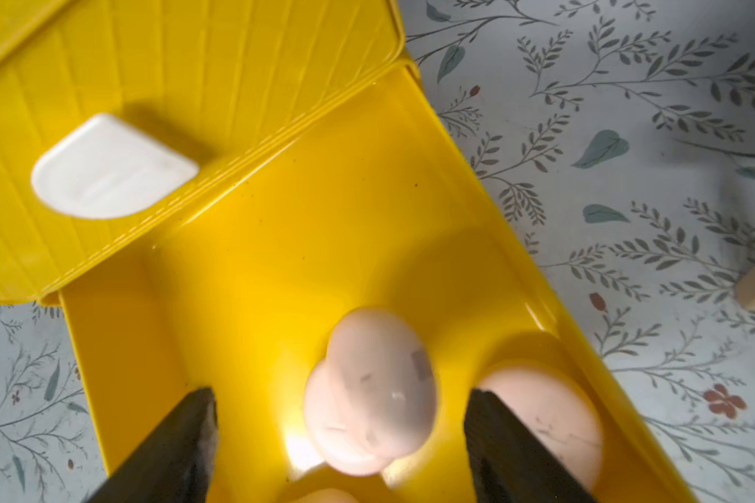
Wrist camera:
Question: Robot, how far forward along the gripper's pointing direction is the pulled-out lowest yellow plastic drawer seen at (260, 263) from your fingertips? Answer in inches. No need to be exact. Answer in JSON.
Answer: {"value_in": 4}

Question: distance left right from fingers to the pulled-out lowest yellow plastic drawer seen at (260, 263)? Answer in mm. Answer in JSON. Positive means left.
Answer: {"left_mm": 47}

